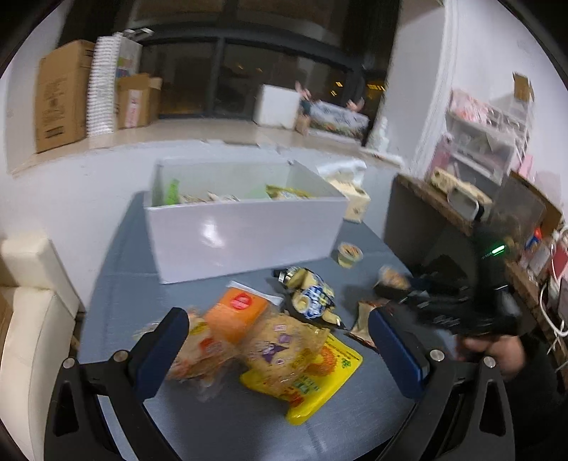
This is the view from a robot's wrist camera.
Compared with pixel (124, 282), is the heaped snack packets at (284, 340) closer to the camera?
yes
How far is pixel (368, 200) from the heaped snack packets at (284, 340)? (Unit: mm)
Close to 408 millimetres.
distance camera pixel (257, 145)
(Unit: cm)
About 51.4 centimetres from the camera.
